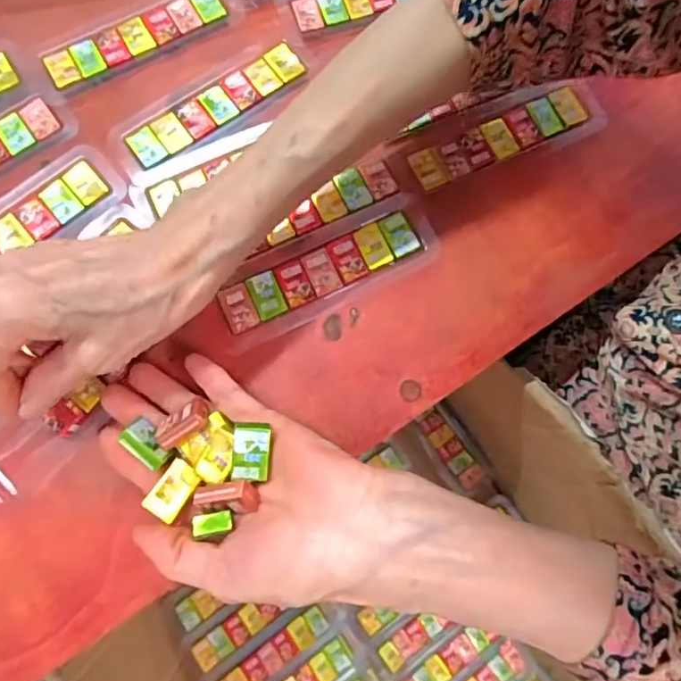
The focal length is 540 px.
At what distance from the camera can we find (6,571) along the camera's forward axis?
0.946 feet

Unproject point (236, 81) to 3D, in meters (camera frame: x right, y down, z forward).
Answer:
(-0.066, -0.166, 0.324)

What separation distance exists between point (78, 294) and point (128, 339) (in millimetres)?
29

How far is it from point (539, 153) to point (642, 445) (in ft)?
0.691

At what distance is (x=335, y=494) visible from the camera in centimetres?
23.1

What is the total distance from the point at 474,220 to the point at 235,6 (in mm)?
214

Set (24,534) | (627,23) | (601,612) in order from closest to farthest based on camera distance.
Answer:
(627,23), (601,612), (24,534)

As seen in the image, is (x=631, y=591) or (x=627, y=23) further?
(x=631, y=591)

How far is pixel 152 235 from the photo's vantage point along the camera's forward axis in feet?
0.774

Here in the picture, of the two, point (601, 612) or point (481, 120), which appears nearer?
point (601, 612)

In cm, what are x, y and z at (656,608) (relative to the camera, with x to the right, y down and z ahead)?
(14.4, 12.0, 25.8)

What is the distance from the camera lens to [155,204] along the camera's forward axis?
0.311 metres

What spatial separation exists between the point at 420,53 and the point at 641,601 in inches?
10.36

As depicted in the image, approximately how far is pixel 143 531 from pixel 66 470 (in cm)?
6.6

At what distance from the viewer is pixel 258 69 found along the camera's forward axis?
1.072ft

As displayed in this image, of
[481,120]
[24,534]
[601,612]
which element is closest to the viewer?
[601,612]

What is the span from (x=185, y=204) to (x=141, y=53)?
0.537 feet

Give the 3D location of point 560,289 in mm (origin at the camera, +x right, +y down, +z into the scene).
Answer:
(130, -32, 314)

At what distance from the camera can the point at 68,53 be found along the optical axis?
325 mm

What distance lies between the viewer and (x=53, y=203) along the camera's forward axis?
310mm

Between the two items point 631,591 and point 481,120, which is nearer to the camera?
point 631,591

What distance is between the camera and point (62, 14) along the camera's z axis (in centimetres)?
33.5

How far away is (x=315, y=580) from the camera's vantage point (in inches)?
8.85
